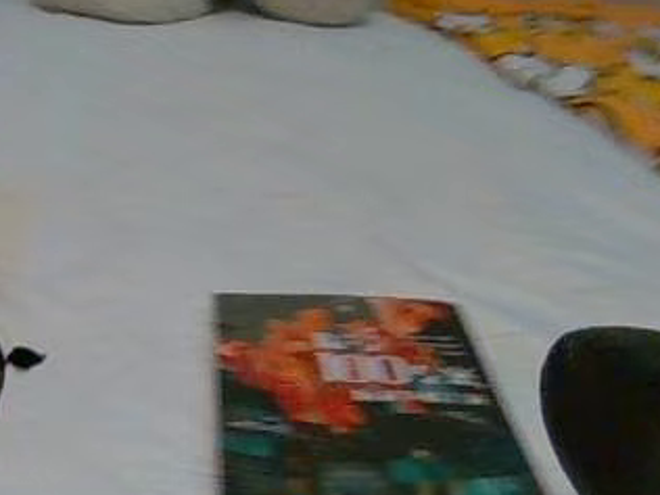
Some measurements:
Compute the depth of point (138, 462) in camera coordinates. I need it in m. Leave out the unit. 0.358
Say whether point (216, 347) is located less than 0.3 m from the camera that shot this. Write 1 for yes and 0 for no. 0
